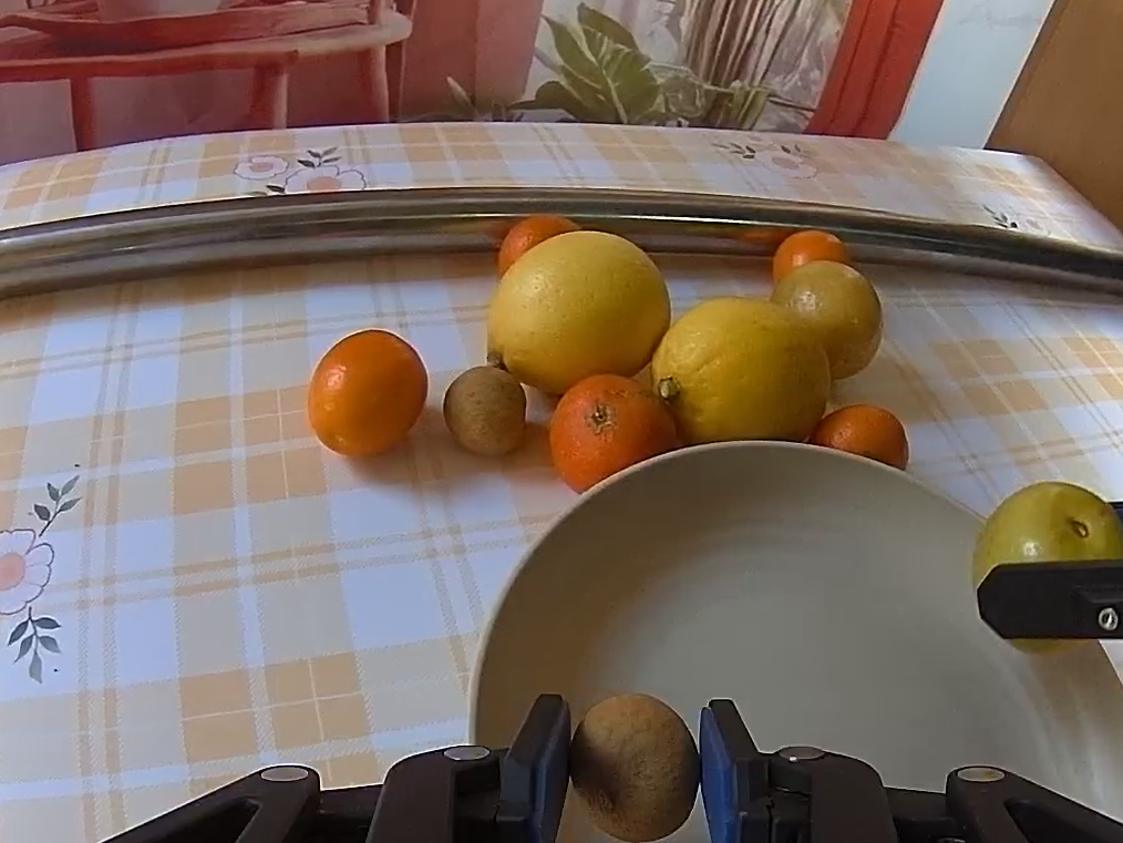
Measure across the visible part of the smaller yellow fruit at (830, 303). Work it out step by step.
True size ≈ 4.4 cm
Endpoints: (801, 265), (872, 356)
Size in the image = sqrt((872 - 801)^2 + (356 - 265)^2) = 115 px
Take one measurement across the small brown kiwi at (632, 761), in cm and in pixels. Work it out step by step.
True size ≈ 2.7 cm
Endpoints: (602, 700), (669, 834)
Size in the image = sqrt((669 - 602)^2 + (834 - 700)^2) = 150 px
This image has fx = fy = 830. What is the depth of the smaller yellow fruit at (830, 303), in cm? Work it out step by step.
Depth = focal length * true size / size in the image = 830 * 4.4 / 115 = 31.8 cm
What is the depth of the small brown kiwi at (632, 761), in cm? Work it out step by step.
Depth = focal length * true size / size in the image = 830 * 2.7 / 150 = 14.9 cm
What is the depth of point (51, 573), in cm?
20.0
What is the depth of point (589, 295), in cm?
25.7
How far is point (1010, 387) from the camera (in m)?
0.362
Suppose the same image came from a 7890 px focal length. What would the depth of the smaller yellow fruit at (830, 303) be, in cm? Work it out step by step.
Depth = focal length * true size / size in the image = 7890 * 4.4 / 115 = 301.9 cm
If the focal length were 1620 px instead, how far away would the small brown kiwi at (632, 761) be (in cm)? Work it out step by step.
Depth = focal length * true size / size in the image = 1620 * 2.7 / 150 = 29.2 cm
